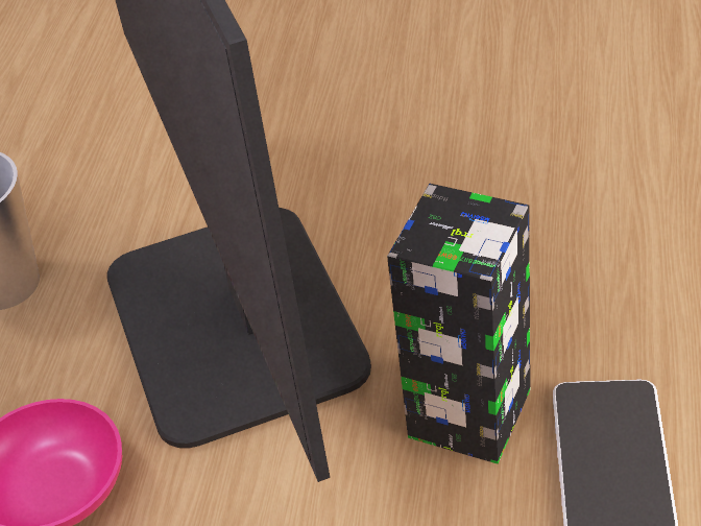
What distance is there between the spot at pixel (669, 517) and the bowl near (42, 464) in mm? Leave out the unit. 452
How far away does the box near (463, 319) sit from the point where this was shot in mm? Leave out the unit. 832
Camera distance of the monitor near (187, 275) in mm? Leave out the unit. 1083
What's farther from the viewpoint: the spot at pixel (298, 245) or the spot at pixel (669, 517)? spot at pixel (298, 245)
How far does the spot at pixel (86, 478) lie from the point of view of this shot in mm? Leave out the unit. 953
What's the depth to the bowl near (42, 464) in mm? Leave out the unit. 966
